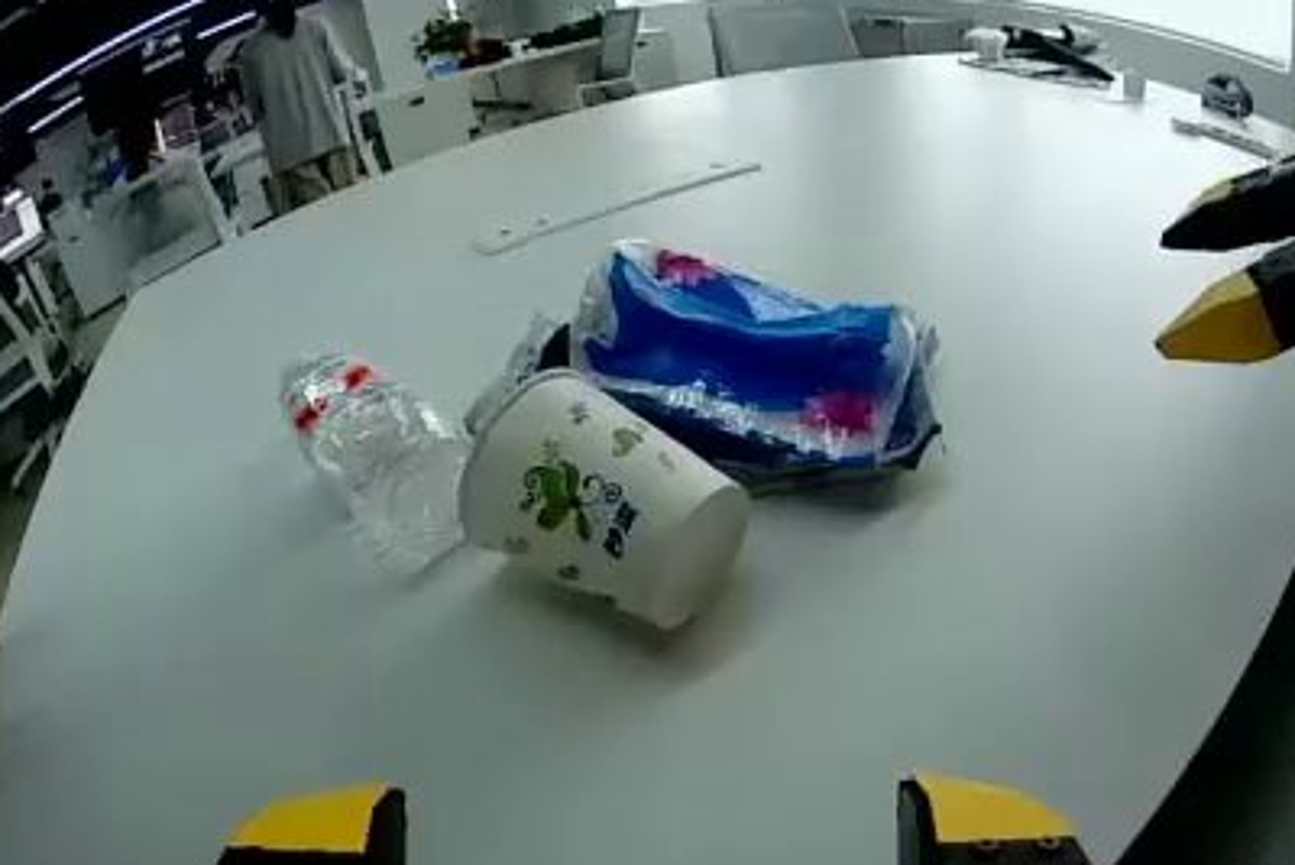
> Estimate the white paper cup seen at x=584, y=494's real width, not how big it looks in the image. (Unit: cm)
5.8 centimetres.
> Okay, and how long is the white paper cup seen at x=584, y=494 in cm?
9.5 centimetres.
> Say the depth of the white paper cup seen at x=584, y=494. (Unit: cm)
21.1 centimetres.
